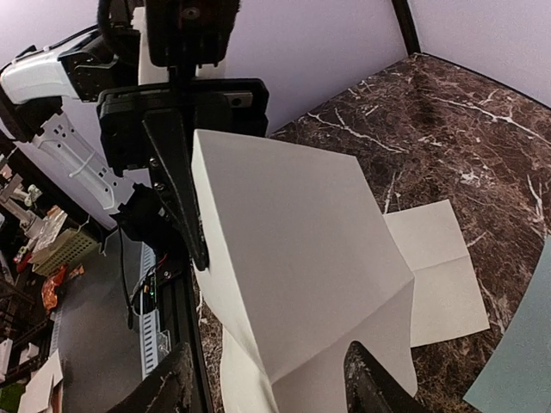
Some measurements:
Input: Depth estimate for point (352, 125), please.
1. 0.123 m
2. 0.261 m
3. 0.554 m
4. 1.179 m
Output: 3
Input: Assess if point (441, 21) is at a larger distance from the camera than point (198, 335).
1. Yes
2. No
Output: 1
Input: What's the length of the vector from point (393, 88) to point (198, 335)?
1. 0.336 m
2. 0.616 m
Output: 2
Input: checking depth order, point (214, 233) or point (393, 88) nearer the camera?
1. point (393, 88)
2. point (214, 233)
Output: 2
